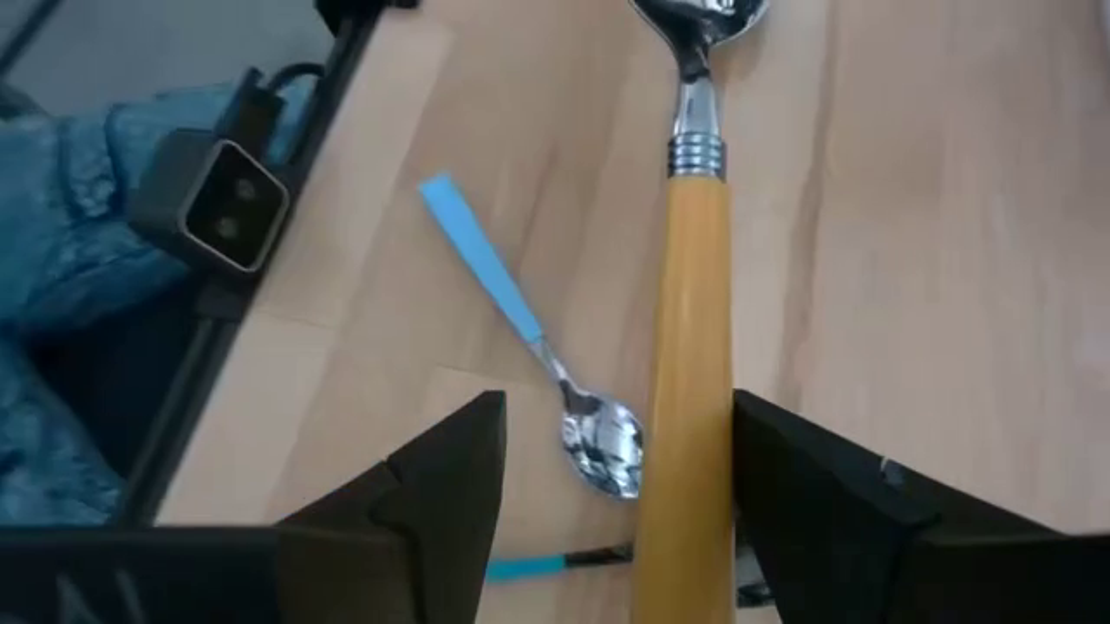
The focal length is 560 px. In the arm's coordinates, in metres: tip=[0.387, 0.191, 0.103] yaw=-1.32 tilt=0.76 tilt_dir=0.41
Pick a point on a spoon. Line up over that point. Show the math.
Spoon: at (602, 432)
Spot straight below the gripper: (629, 465)
Offset right in the image ≈ -0.008 m
Offset up in the image ≈ 0.011 m
Image right, in the arm's axes = (cos(yaw), sin(yaw)) = (cos(-1.32), sin(-1.32)) = (0.248, -0.969)
Image up, in the arm's axes = (-sin(yaw), cos(yaw)) = (0.969, 0.248)
Move = offset right × image right + offset up × image up = -0.008 × (0.248, -0.969) + 0.011 × (0.969, 0.248) = (0.009, 0.010) m
New position = tip + move = (0.387, 0.191) + (0.009, 0.010) = (0.396, 0.201) m
Length of the move = √(0.009² + 0.010²) = 0.013 m
Lined up already (within 0.02 m)? 0.013 < 0.02, so yes
